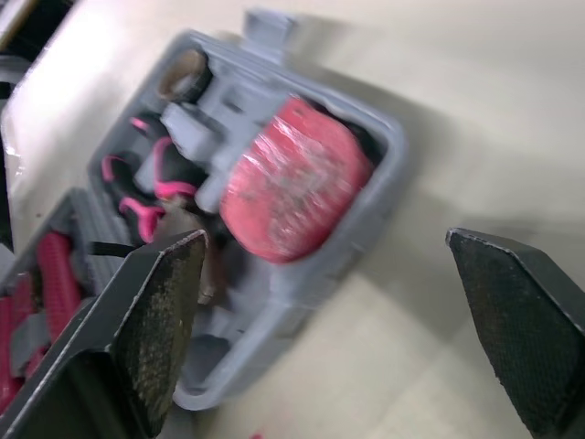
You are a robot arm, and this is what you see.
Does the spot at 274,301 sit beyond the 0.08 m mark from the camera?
Yes
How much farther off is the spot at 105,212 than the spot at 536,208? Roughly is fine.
About 0.12 m
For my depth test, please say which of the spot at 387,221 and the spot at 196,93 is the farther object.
The spot at 196,93
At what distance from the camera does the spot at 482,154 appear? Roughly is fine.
About 0.11 m
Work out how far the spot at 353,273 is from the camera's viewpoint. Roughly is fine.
About 0.12 m
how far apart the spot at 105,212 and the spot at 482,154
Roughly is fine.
About 0.20 m
